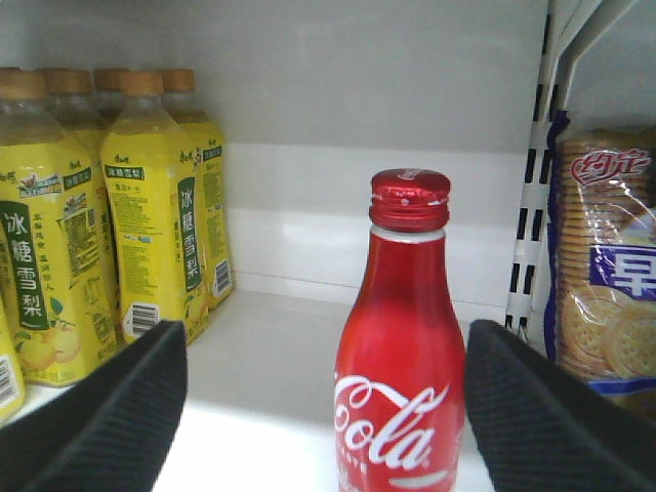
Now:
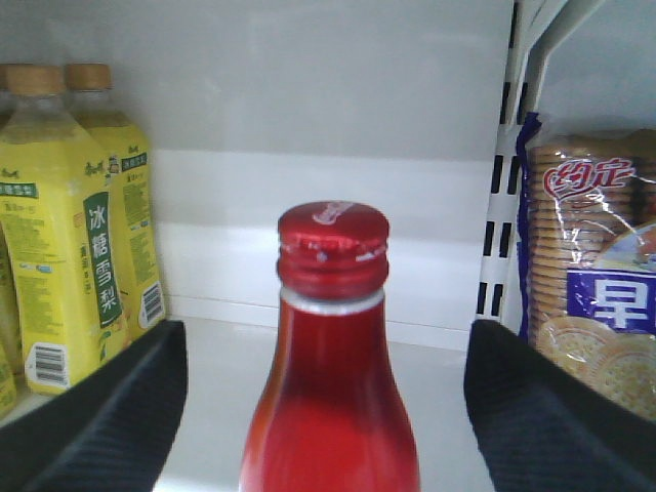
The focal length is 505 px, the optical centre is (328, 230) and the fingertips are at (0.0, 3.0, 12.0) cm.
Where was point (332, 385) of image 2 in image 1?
[408, 294]
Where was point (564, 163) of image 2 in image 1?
[589, 154]
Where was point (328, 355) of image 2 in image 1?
[406, 271]
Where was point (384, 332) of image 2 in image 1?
[444, 260]
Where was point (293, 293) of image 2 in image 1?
[381, 228]
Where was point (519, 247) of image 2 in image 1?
[549, 228]
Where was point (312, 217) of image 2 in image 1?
[397, 176]
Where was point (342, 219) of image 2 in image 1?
[418, 177]
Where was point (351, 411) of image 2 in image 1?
[419, 312]
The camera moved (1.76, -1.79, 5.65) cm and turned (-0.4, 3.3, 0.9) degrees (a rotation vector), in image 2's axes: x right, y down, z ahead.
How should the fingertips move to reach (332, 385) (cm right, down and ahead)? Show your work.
Match in image 1: (408, 294)
Lens distortion: small
Without the rotation = (408, 294) rotated by (0.4, -3.3, -0.9) degrees = (379, 289)
Parallax in y = 289 − 385 = -96 px
Pixels from centre = 289 − 230 = 59 px
Depth = (focal length × move down − pixels from centre × move ahead) ÷ parallax = (505 × (-1.79) − 59 × 5.65) ÷ (-96) = (-903.95 − 333.35) ÷ (-96) = -1237.3 ÷ (-96) = 12.9 cm
Right of the camera = (x − centre x) × depth ÷ focal length = (332 − 328) × 12.9 ÷ 505 = 0.1 cm
Down from the camera = (y − centre y) × depth ÷ focal length = (385 − 230) × 12.9 ÷ 505 = 4.0 cm
Offset = (right, down, depth) − fingertips = (0.1, 4.0, 12.9) − (0.0, 3.0, 12.0) = (0.1, 1.0, 0.9) cm
If I closed now, would that point be between the fingertips? maybe
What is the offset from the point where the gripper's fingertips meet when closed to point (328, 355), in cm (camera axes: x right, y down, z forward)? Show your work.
Match in image 1: (406, 271)
Lens distortion: small
Without the rotation = (406, 271) rotated by (0.4, -3.3, -0.9) degrees = (377, 266)
Parallax in y = 266 − 355 = -89 px
Pixels from centre = 266 − 230 = 36 px
Depth = (focal length × move down − pixels from centre × move ahead) ÷ parallax = (505 × (-1.79) − 36 × 5.65) ÷ (-89) = (-903.95 − 203.4) ÷ (-89) = -1107.35 ÷ (-89) = 12.4 cm
Right of the camera = (x − centre x) × depth ÷ focal length = (328 − 328) × 12.4 ÷ 505 = 0.0 cm
Down from the camera = (y − centre y) × depth ÷ focal length = (355 − 230) × 12.4 ÷ 505 = 3.1 cm
Offset = (right, down, depth) − fingertips = (0.0, 3.1, 12.4) − (0.0, 3.0, 12.0) = (0.0, 0.1, 0.4) cm
If I closed now, would that point be between the fingertips? yes
